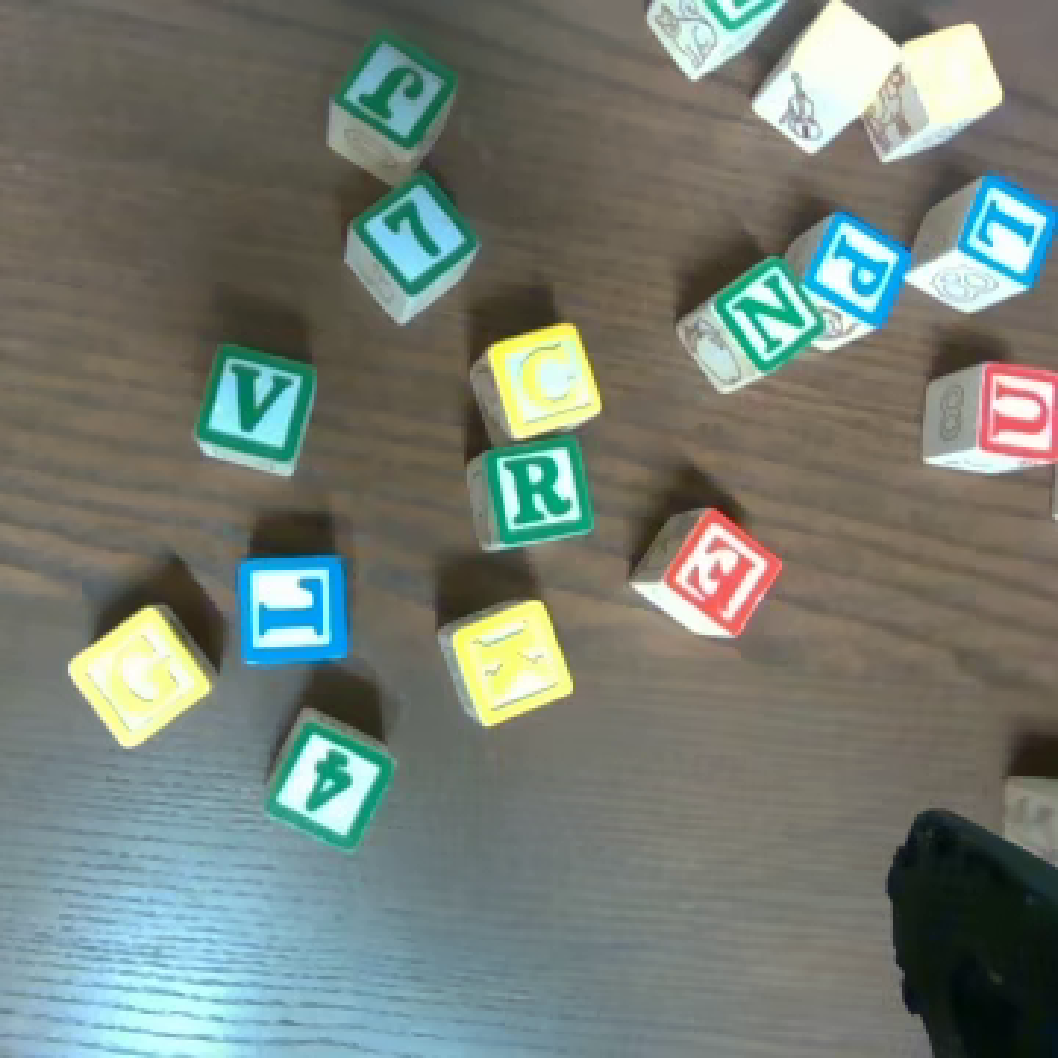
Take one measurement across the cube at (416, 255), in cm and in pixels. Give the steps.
Real span: about 3.2 cm
Edge pixels: (377, 206), (445, 291)
Apparent span = sqrt((445 - 377)^2 + (291 - 206)^2) = 109 px
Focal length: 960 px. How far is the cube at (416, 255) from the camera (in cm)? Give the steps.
Depth = focal length * real span / apparent span = 960 * 3.2 / 109 = 28.2 cm
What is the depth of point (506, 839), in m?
0.31
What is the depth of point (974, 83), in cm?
31.7
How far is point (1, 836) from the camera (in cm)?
29.1
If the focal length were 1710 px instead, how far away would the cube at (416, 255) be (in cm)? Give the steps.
Depth = focal length * real span / apparent span = 1710 * 3.2 / 109 = 50.2 cm
